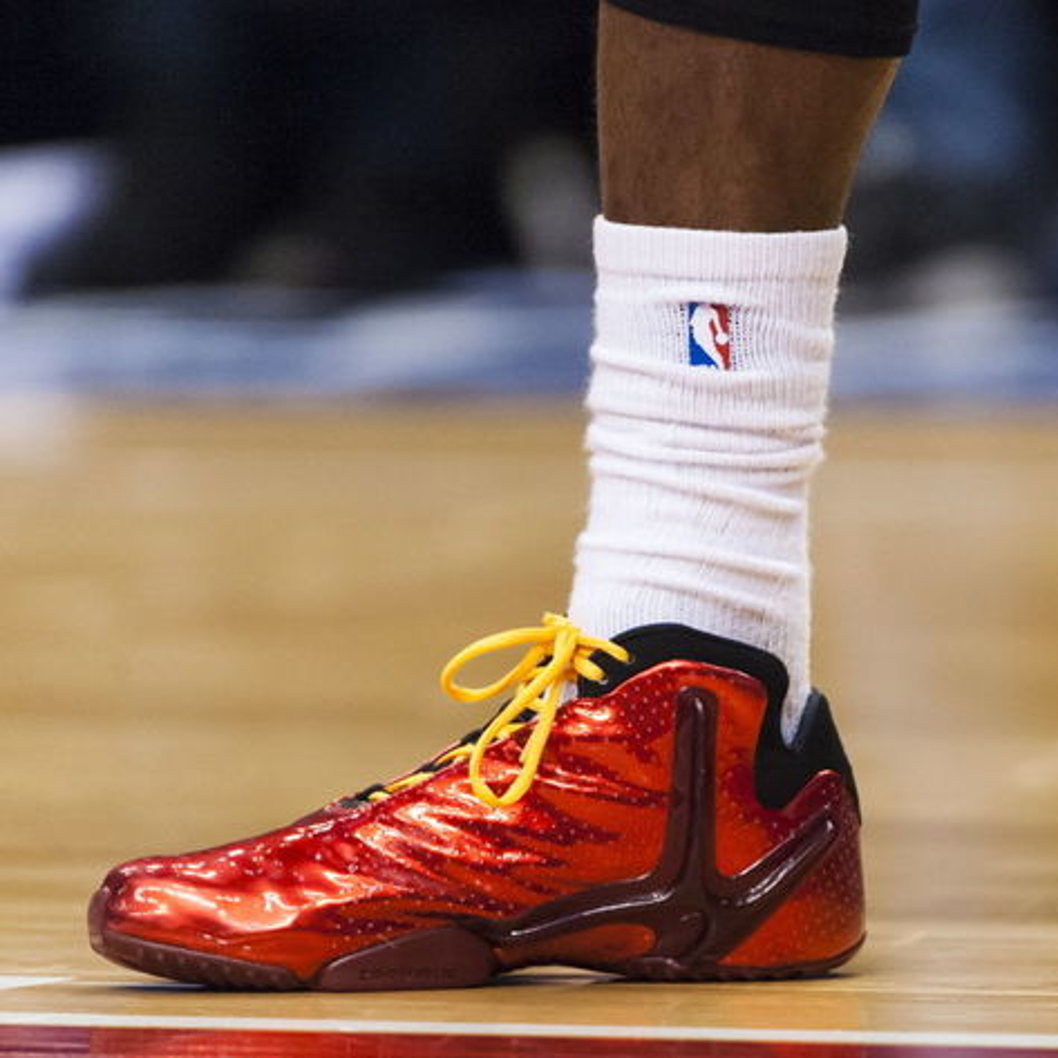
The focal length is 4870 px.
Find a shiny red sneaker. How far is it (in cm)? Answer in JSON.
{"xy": [540, 844], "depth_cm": 205.8}
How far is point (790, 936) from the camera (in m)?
2.088
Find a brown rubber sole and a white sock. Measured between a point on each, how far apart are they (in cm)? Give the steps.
Brown rubber sole: at (414, 967), depth: about 204.7 cm
White sock: at (707, 435), depth: about 207.5 cm
Gap across the image: about 25.6 cm
Depth gap = 207.5 - 204.7 = 2.8 cm
Distance = sqrt(gap across the image^2 + depth gap^2) = sqrt(25.6^2 + 2.8^2) = 25.8 cm
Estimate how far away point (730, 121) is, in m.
2.064
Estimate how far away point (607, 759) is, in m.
2.064
